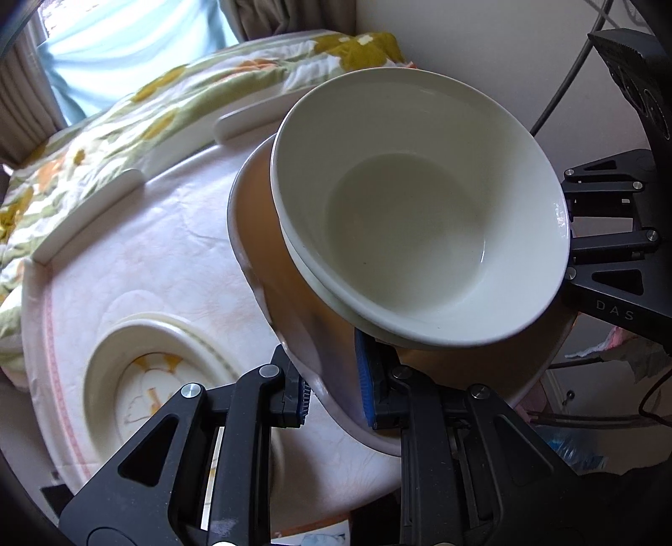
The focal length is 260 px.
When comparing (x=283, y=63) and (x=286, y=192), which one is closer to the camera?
(x=286, y=192)

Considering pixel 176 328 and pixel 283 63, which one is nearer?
pixel 176 328

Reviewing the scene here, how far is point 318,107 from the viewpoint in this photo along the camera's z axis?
9.7cm

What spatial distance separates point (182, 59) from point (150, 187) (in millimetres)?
1255

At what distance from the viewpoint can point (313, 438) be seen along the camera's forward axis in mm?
158

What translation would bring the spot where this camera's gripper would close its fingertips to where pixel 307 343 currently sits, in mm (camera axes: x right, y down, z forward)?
(-10, -4, -43)

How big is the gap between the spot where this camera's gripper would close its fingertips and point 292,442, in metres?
0.11

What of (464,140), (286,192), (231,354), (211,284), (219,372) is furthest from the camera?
(211,284)

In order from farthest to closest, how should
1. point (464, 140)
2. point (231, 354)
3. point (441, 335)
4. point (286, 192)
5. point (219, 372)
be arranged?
point (231, 354)
point (219, 372)
point (464, 140)
point (286, 192)
point (441, 335)

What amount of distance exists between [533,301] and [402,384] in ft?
0.18

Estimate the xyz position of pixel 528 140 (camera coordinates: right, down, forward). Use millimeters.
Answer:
(88, -53, 85)

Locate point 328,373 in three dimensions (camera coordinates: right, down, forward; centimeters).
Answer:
(-0.2, 4.0, 8.3)

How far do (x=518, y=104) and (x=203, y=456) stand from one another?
86.4 cm

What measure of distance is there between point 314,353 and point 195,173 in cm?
26.5

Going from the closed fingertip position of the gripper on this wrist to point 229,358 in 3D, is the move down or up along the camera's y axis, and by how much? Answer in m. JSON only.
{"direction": "down", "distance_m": 0.033}

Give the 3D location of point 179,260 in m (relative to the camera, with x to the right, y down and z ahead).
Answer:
(-0.150, 0.004, 0.217)

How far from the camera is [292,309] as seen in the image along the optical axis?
0.305 ft

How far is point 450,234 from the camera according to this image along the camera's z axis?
0.397 feet

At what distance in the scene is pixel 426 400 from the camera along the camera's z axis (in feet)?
0.21

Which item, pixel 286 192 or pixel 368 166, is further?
pixel 368 166

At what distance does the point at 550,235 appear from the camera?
0.258 feet

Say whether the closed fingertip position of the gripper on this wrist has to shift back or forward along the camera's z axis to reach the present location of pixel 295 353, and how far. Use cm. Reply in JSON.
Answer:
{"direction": "back", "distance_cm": 4.8}

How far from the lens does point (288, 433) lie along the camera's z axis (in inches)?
6.27

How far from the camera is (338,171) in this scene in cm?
12.2

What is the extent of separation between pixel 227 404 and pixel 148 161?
628 mm

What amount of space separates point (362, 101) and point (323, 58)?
29.03 inches

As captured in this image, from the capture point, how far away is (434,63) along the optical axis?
27.29 inches
